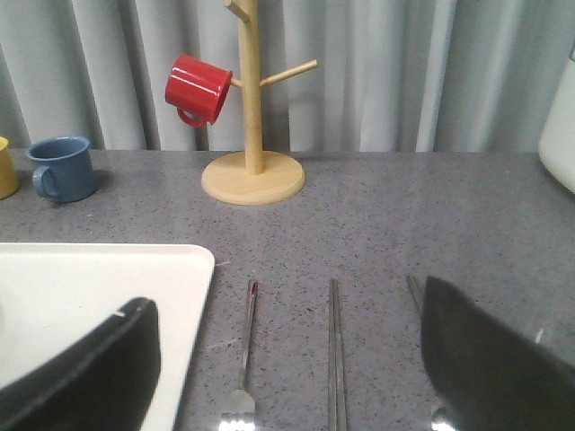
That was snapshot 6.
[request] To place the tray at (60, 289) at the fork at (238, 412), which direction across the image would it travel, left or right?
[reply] Right
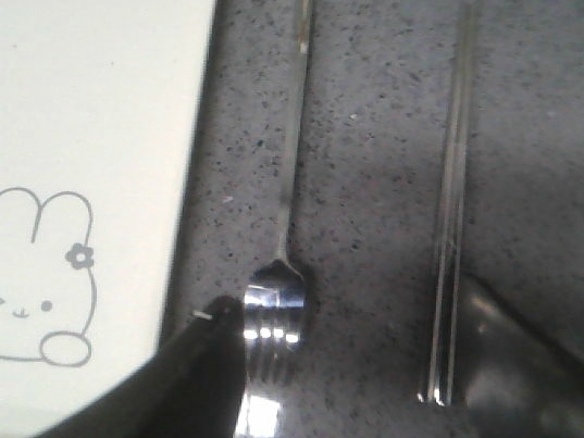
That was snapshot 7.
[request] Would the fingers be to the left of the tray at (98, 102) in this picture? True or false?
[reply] False
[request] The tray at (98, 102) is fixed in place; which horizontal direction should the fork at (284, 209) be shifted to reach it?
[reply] Left
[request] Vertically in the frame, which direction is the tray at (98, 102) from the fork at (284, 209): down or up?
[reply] Up
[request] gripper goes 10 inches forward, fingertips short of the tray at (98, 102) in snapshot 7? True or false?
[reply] False
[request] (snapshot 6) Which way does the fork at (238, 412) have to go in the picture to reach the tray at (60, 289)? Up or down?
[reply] Up
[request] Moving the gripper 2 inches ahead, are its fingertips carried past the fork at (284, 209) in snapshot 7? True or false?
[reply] False
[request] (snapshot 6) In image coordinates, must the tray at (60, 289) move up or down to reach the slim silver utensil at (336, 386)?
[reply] Down
